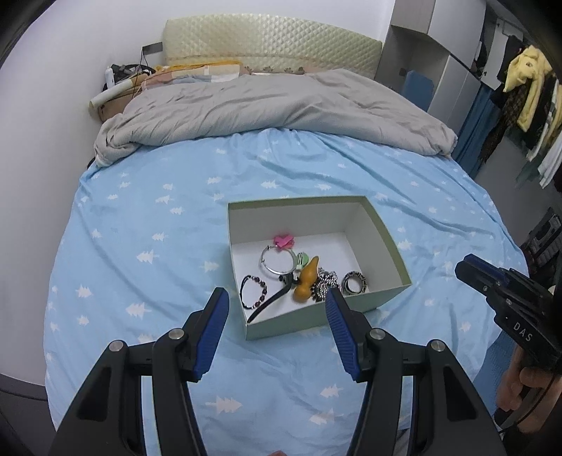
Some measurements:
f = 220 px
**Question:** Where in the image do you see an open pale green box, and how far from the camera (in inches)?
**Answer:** (299, 201), 13.3 inches

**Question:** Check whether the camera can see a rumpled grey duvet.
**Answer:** Yes.

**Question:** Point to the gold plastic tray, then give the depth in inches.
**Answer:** I don't see the gold plastic tray anywhere in the frame.

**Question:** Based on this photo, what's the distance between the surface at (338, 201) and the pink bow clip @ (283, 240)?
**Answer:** Estimated: 4.7 inches.

